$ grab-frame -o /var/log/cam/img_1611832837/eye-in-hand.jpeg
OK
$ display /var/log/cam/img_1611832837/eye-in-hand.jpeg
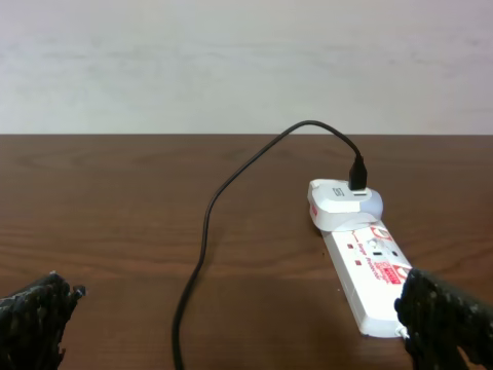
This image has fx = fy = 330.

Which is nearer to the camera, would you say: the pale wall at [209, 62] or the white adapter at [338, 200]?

white adapter

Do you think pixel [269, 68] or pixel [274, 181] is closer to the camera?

pixel [274, 181]

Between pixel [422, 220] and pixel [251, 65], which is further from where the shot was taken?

pixel [251, 65]

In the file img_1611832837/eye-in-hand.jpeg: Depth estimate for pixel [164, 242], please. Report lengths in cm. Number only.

36.4

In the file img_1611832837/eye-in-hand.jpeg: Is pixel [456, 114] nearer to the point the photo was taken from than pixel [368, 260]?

no

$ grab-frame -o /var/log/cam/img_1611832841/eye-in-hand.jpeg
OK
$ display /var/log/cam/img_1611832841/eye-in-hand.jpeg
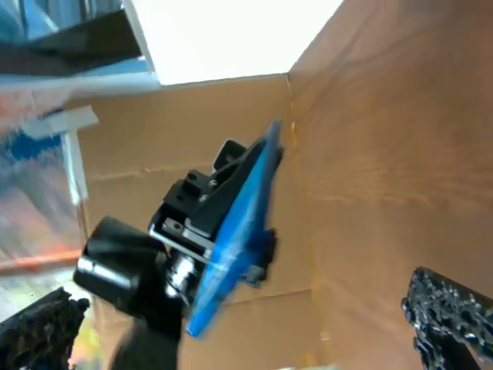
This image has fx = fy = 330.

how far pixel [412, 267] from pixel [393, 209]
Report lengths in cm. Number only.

8.8

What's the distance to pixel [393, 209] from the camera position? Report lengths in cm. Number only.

52.0

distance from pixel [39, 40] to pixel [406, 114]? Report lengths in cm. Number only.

71.6

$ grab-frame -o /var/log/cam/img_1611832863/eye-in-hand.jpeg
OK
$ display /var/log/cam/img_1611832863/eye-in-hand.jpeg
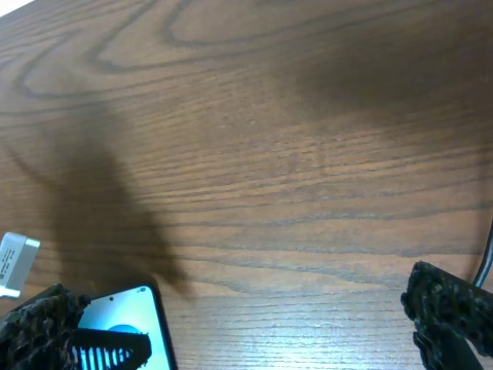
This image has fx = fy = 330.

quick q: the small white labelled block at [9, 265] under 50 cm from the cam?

yes

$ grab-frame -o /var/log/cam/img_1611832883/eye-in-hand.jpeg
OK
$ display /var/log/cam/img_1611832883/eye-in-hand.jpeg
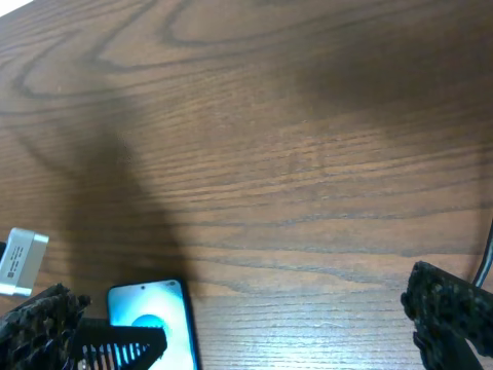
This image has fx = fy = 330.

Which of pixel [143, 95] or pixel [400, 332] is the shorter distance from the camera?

pixel [400, 332]

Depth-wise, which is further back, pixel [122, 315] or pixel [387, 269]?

pixel [122, 315]

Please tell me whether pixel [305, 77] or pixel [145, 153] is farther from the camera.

pixel [145, 153]

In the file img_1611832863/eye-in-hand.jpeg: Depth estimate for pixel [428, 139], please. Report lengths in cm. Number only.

23.8

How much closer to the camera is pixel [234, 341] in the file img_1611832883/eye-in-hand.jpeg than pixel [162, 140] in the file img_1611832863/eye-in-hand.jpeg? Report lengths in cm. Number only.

4.0

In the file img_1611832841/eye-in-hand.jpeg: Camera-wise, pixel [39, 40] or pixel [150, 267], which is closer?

pixel [150, 267]

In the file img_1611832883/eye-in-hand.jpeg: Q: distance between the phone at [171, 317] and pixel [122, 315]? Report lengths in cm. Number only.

4.7

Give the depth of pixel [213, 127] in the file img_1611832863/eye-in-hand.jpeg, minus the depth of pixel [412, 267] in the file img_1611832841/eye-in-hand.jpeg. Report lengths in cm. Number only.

-20.0

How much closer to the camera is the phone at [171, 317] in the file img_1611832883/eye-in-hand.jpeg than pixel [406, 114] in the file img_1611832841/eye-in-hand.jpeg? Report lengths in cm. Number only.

18.4

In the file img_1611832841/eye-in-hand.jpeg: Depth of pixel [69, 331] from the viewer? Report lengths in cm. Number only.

8.9

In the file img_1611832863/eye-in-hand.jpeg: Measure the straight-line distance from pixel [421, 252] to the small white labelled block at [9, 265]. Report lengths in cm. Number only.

28.4

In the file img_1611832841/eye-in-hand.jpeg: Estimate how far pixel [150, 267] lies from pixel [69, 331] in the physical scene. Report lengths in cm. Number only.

21.7

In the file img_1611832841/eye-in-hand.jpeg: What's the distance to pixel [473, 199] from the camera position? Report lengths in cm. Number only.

36.9

